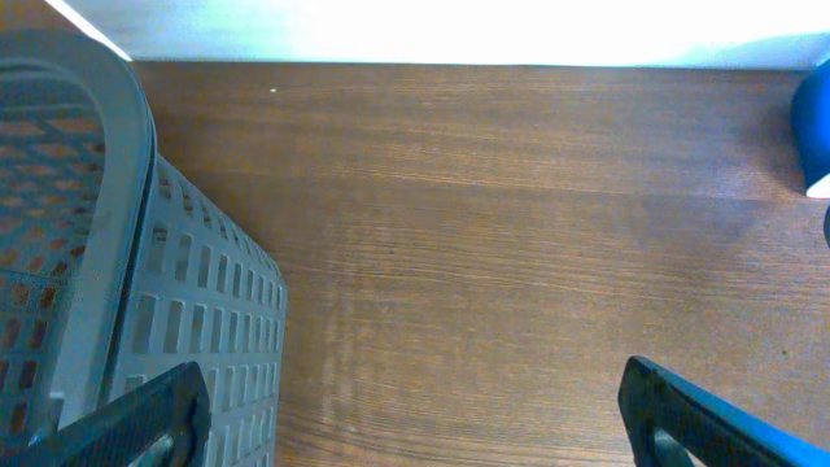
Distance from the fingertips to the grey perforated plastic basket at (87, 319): 135 millimetres.
